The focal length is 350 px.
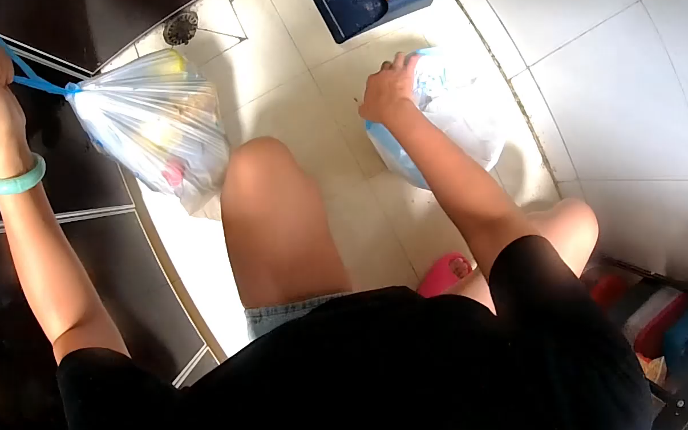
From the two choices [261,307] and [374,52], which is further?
[374,52]

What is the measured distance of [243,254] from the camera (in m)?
0.482

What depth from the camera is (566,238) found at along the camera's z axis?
0.473 meters

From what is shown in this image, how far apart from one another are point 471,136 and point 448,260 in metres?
0.329

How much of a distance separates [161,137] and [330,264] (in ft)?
1.044

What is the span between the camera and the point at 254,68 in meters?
0.787

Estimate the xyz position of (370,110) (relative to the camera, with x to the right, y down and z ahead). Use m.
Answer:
(0.040, -0.160, 0.516)

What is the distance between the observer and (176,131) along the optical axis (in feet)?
1.475

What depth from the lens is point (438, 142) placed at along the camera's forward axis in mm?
437

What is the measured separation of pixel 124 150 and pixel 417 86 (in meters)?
0.530

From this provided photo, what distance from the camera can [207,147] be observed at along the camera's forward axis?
54.0 cm

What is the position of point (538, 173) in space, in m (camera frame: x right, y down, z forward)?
(0.514, -0.104, 0.819)

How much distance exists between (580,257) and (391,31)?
664 mm

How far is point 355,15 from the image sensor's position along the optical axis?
763 mm

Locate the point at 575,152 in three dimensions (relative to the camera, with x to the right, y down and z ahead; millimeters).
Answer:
(547, -138, 687)

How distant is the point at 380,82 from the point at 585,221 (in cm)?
40.0

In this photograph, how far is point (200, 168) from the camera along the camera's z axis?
54.5cm

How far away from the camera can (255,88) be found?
79.4 cm

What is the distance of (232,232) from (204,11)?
67.4 cm
